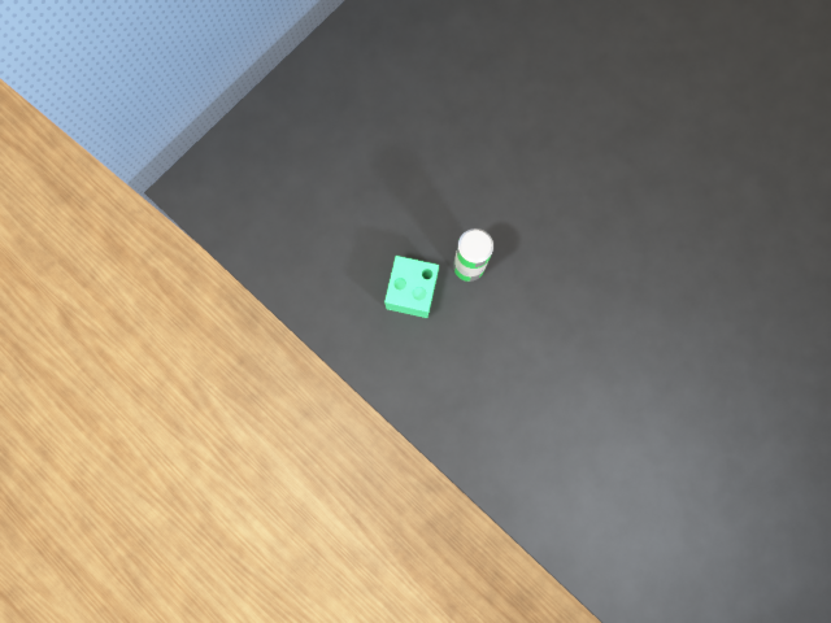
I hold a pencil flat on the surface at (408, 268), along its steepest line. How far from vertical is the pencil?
90°
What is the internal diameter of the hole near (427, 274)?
1.8 centimetres
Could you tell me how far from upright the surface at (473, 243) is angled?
90°
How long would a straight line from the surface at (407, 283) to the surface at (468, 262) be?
11.2 centimetres
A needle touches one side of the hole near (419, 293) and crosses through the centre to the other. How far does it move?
2.2 centimetres
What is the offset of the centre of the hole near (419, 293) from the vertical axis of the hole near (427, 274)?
3.4 centimetres
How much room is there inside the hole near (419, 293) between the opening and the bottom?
0.7 centimetres
